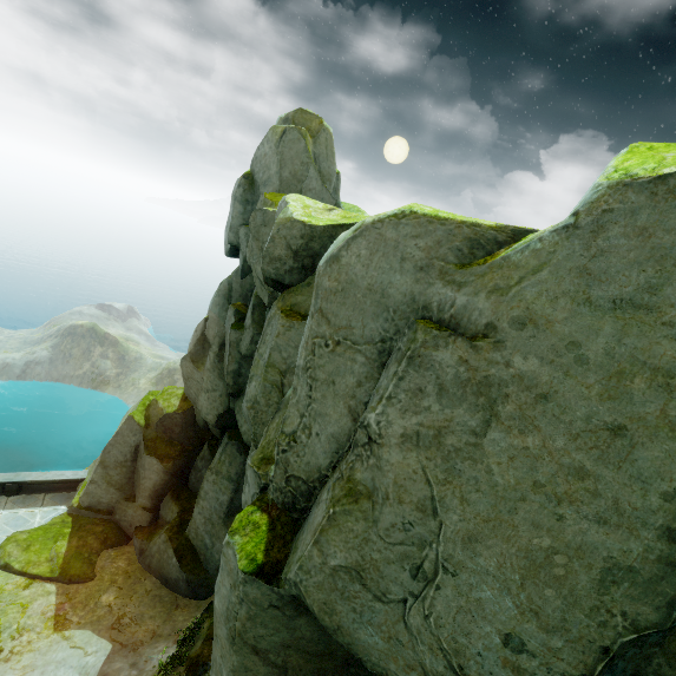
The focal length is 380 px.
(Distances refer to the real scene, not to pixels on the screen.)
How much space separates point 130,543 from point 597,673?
20339mm

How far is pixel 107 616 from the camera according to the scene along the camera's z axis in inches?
555

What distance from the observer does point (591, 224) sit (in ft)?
9.93

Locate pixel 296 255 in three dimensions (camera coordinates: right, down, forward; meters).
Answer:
(-0.91, -1.80, 8.26)

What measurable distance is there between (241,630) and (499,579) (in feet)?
10.2

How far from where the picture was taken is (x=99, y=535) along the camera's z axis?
17.0 metres

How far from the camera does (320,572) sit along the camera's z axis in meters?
3.78

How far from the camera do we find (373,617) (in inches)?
142

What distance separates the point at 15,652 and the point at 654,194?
65.3ft

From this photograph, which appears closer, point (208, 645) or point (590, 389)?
point (590, 389)

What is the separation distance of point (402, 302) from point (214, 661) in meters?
5.78

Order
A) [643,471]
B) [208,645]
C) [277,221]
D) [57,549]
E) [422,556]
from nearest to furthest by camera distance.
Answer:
[643,471]
[422,556]
[277,221]
[208,645]
[57,549]

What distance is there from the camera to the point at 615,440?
9.25 feet

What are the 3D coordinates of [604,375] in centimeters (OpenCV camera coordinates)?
(202, 29, 291)

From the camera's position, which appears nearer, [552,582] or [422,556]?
[552,582]

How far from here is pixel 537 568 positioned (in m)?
2.98

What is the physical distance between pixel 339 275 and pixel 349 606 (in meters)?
3.45

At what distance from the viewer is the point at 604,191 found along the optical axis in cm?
304

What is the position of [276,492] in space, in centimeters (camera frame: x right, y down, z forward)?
(-81, 203, 491)

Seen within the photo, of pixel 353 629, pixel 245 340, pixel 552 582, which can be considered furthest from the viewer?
pixel 245 340

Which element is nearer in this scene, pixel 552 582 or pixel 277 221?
pixel 552 582

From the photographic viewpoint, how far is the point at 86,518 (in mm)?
17761

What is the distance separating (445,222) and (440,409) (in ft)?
6.18
